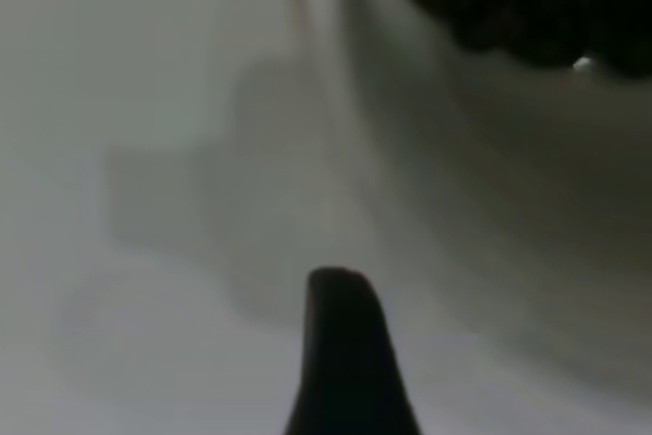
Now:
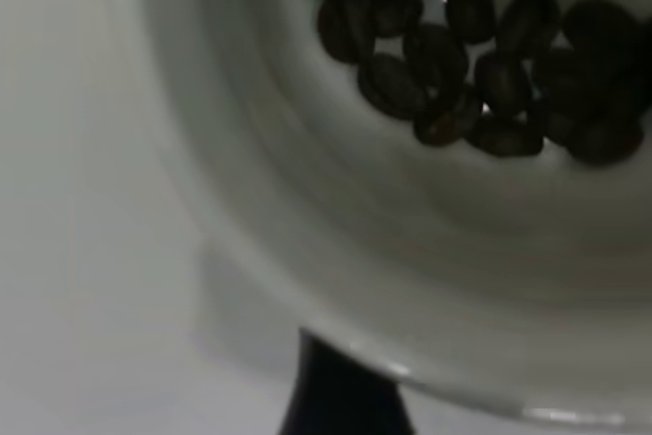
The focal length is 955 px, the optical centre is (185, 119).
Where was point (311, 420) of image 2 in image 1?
on the gripper
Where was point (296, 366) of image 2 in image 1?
on the gripper
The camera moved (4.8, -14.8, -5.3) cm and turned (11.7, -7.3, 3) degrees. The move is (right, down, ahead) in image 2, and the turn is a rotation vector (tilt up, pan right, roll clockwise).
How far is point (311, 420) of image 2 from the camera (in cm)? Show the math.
Match in image 1: it moves with the camera, so can't triangulate
Depth ≈ 9.5 cm
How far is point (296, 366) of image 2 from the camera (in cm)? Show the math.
Match in image 1: it moves with the camera, so can't triangulate
Depth ≈ 10.2 cm
